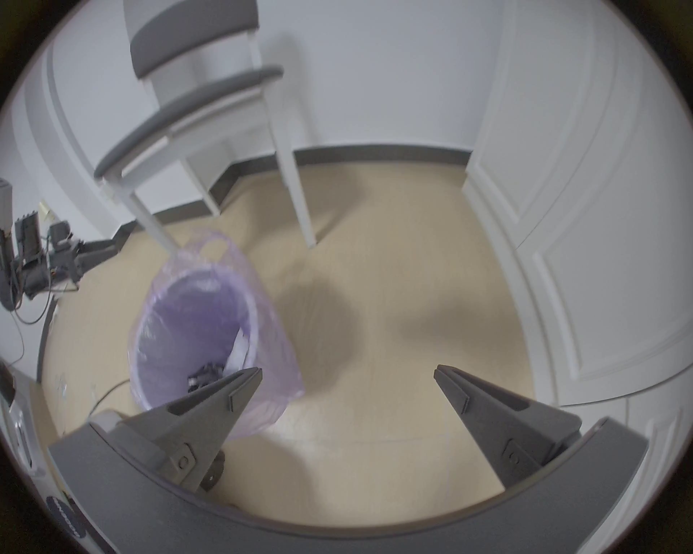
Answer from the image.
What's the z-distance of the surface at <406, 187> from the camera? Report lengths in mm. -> 681 mm
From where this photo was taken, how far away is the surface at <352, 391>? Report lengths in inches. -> 13.9 in
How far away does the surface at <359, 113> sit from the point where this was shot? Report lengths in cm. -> 60.5 cm
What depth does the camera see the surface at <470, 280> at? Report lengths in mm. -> 463 mm
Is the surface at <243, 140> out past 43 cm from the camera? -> Yep
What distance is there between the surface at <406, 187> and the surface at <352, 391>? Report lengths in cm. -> 71.6 cm
